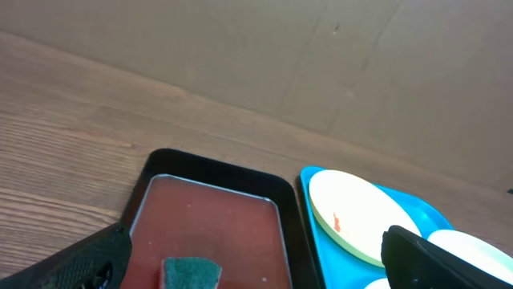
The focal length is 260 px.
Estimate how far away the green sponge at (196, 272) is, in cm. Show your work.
True size ≈ 4.8 cm
Edges: (160, 272), (220, 272)
Size in the image = 220 − 160 = 60 px
Distance = focal length × true size / size in the image = 260 × 4.8 / 60 = 20.8 cm
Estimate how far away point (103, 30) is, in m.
0.521
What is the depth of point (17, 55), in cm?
45.1
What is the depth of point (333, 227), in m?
0.347
